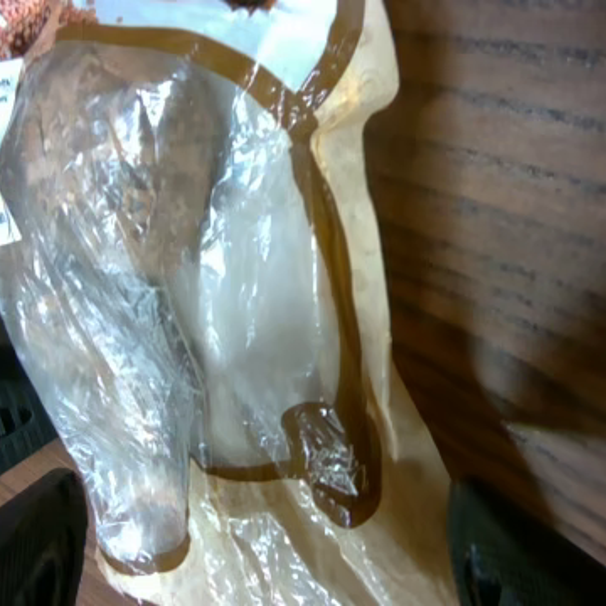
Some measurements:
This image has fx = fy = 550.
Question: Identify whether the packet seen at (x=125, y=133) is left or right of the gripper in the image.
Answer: left

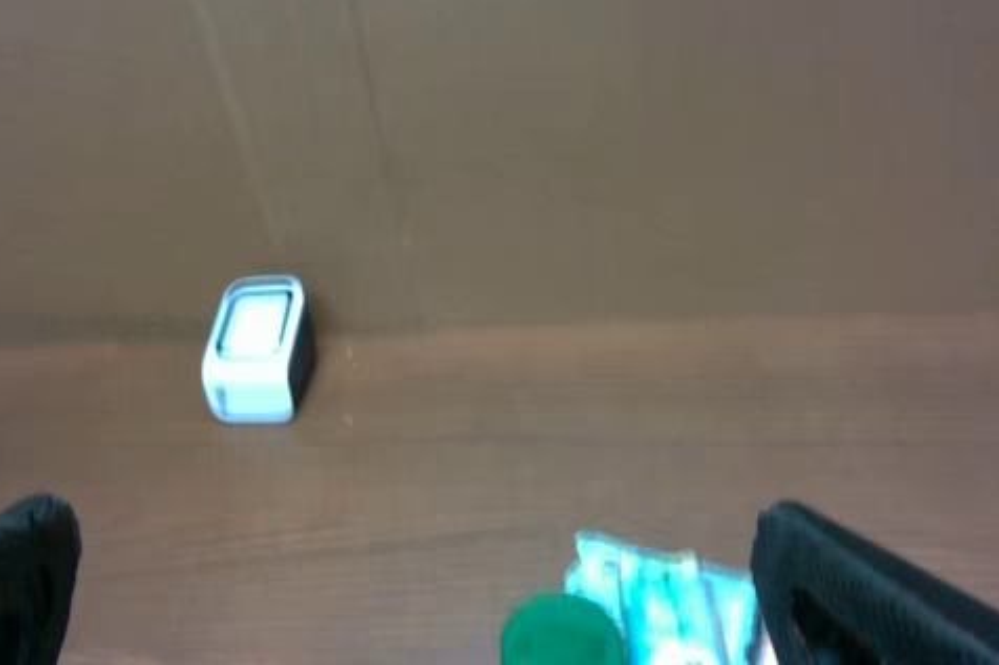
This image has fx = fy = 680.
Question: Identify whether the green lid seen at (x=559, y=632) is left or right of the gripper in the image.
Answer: right

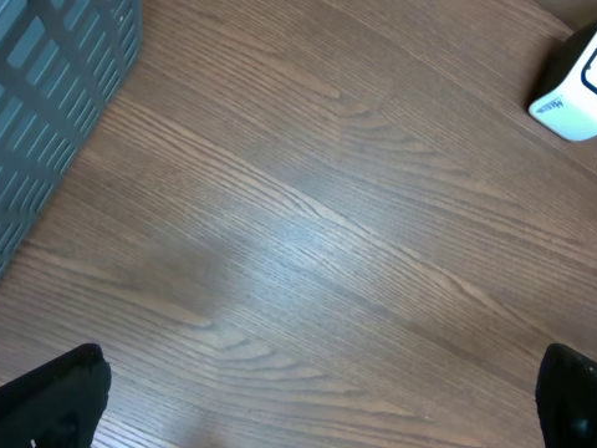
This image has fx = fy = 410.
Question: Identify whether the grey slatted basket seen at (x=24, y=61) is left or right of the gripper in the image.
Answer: left

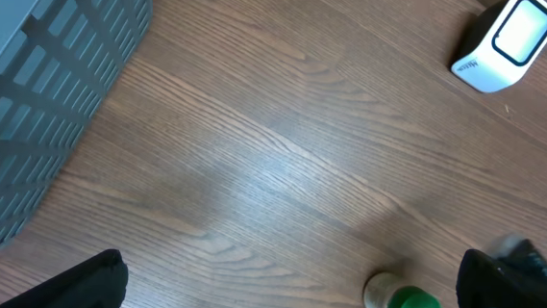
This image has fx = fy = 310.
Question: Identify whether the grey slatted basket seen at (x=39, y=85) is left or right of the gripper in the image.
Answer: left

